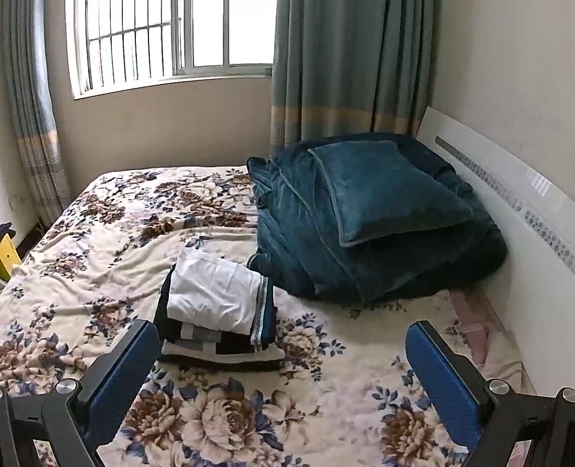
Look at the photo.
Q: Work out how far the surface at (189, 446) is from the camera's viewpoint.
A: 491 millimetres
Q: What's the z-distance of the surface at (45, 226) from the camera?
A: 1847 millimetres
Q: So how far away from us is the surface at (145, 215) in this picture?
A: 1201 millimetres
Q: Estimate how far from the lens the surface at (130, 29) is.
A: 1437 millimetres
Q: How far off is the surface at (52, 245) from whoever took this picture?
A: 1019 millimetres
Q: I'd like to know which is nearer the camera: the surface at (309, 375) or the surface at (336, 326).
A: The surface at (309, 375)
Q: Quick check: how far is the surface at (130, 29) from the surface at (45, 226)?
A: 1687 millimetres
